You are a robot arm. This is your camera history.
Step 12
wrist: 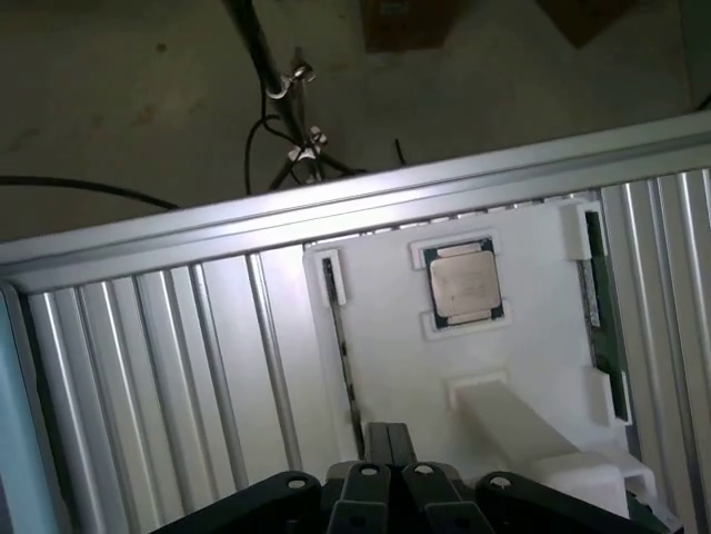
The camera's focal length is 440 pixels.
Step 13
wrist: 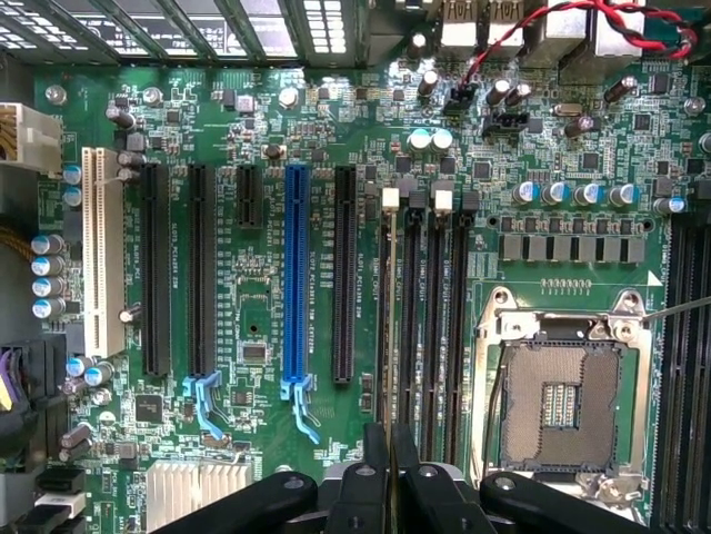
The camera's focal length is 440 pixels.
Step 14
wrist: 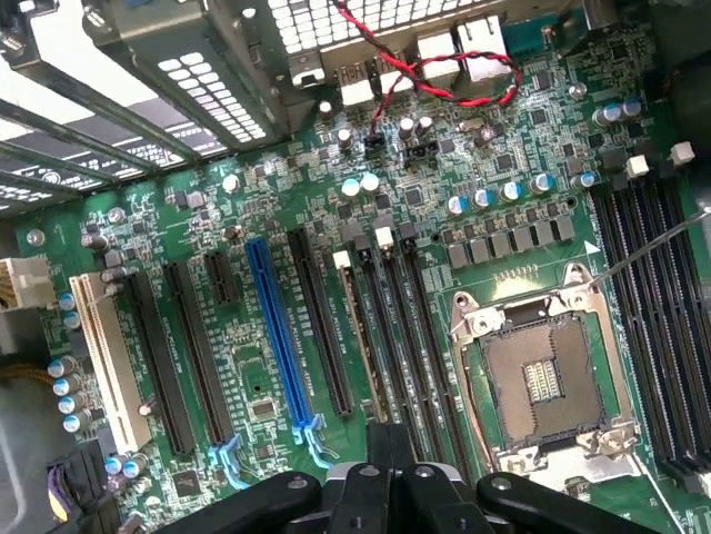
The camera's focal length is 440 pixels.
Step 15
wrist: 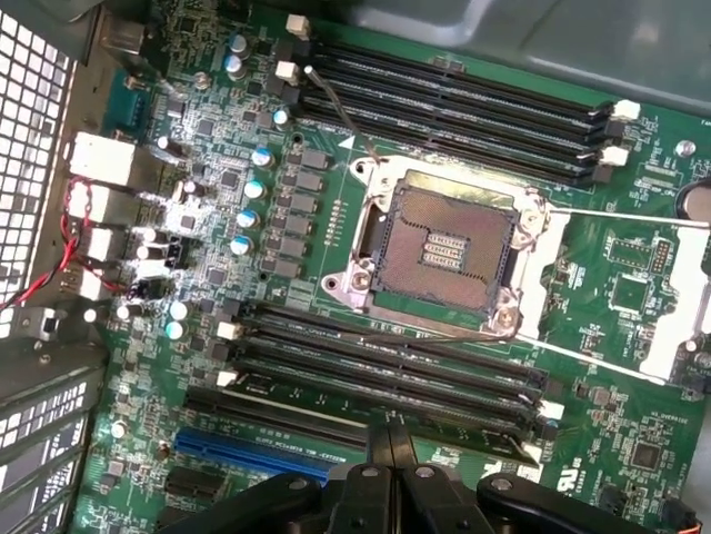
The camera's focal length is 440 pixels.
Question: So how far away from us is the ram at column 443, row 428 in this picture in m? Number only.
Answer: 0.199

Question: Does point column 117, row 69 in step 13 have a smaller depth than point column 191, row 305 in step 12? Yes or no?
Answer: yes

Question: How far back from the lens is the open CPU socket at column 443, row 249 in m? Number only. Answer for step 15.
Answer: 0.208

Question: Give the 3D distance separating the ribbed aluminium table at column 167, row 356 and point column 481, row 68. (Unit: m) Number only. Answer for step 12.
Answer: 1.119

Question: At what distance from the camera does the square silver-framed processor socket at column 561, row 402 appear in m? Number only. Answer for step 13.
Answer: 0.191

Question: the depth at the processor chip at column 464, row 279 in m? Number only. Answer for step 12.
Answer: 0.279

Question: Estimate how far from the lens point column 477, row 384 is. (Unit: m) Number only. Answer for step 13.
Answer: 0.192

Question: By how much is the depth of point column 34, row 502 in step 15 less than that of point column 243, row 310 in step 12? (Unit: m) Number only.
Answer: 0.114

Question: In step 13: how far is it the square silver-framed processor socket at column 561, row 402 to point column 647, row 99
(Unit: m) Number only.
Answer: 0.135

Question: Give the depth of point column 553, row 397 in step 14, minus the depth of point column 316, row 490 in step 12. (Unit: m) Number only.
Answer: 0.112

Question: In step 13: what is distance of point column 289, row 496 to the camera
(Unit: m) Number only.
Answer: 0.095

